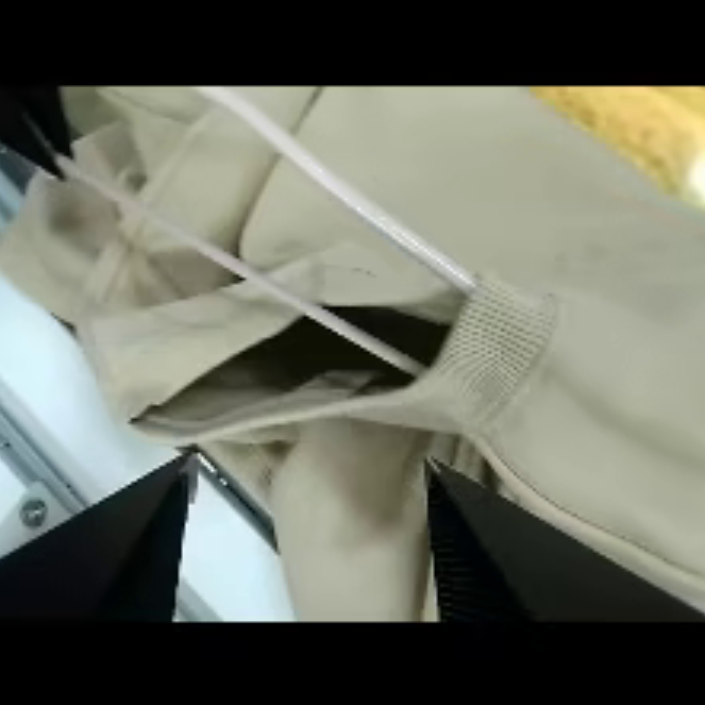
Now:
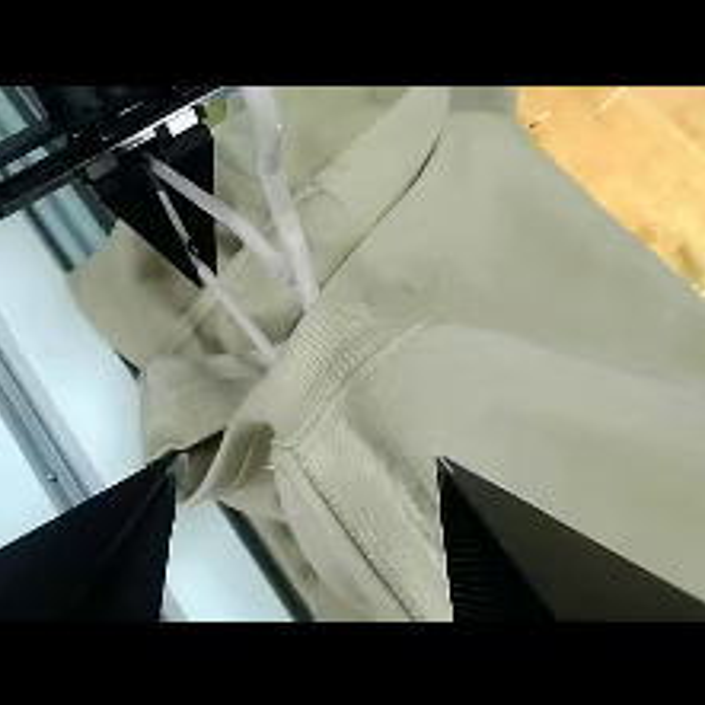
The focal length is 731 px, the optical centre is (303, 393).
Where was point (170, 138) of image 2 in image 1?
moved
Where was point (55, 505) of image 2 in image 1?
[21, 475]
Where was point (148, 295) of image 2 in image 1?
[67, 249]
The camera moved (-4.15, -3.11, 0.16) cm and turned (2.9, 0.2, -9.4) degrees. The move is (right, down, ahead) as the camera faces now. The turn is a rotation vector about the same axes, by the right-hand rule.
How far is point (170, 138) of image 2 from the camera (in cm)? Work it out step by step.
In image 1: it moved, so can't triangulate
Depth ≈ 32.6 cm
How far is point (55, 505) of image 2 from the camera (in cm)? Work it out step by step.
In image 1: (21, 475)
Lens distortion: small
Corrected for the turn = (21, 475) rotated by (-2.9, -0.2, 9.4) degrees = (4, 465)
Parallax in x = 4 − 55 = -51 px
Pixels from centre = 4 − 303 = -299 px
Depth = (focal length × move right − pixels from centre × move ahead) ÷ parallax = (731 × (-4.15) − (-299) × 0.16) ÷ (-51) = (-3033.65 − (-47.84)) ÷ (-51) = -2985.81 ÷ (-51) = 58.5 cm
